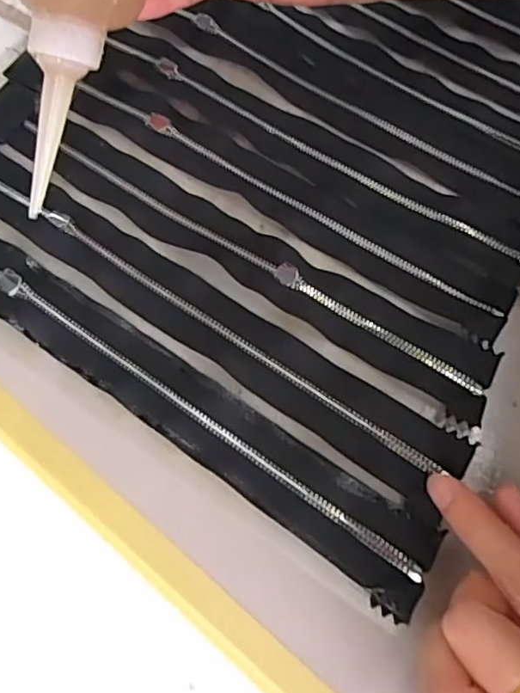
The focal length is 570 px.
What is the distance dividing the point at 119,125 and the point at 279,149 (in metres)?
0.089

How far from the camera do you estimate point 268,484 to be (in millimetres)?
248

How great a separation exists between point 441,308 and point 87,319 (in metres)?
0.165

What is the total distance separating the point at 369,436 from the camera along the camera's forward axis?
0.839 feet

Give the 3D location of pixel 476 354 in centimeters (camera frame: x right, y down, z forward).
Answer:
(9.5, 0.1, 26.7)

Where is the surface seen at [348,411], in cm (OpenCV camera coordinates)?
(3.6, 2.5, 25.9)

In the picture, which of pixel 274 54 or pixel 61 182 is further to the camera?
pixel 274 54

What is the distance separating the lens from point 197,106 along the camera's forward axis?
0.297m

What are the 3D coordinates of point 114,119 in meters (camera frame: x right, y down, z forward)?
(-0.081, -0.124, 0.290)

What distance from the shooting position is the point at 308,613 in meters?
0.241

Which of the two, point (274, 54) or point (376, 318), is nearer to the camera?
point (376, 318)

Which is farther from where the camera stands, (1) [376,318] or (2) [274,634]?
(1) [376,318]

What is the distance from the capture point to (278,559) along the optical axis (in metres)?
0.244

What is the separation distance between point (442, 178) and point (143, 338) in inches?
6.96

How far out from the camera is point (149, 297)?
0.876ft

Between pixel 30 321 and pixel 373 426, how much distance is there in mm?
158

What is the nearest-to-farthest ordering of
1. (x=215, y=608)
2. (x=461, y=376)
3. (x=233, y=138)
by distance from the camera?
1. (x=215, y=608)
2. (x=461, y=376)
3. (x=233, y=138)

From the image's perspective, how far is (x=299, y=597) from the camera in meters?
0.242

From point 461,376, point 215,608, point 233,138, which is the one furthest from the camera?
point 233,138

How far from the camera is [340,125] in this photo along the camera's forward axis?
1.000ft

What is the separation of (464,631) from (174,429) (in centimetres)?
12.2

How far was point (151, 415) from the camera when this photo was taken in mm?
253

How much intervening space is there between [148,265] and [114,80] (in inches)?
4.54
